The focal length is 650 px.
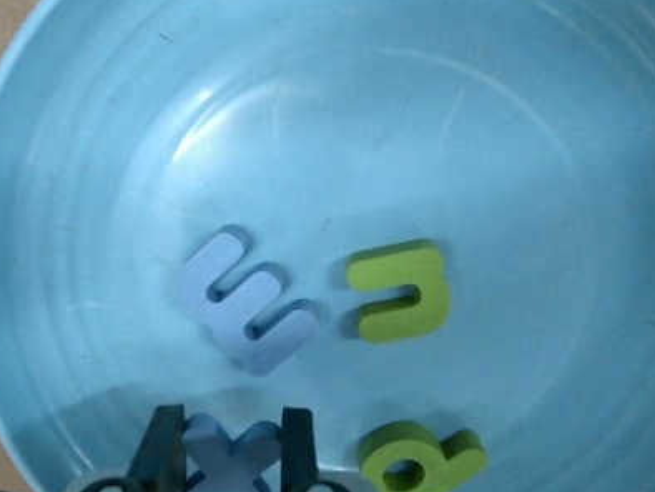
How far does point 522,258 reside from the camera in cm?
17.0

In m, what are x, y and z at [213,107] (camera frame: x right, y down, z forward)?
(-0.028, -0.035, 0.158)

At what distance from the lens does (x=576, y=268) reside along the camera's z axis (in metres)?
0.17

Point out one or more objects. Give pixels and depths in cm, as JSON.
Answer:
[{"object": "blue plate", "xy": [50, 118], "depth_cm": 14.8}]

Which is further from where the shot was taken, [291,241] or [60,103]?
[291,241]

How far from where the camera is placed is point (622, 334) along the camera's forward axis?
175 millimetres

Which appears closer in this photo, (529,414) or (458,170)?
(458,170)

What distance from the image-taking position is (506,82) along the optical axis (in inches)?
6.17

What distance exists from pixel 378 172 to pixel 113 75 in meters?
0.07

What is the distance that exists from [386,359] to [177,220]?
0.07m

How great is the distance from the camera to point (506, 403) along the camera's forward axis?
18.2cm

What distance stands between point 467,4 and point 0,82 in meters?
0.11

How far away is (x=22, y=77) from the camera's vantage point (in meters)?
0.14

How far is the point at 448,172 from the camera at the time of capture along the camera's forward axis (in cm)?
16.3

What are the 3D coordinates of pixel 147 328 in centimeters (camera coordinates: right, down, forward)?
(-5.0, 2.3, 17.4)

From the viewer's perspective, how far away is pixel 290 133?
0.524ft

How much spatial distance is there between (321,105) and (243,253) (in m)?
0.04
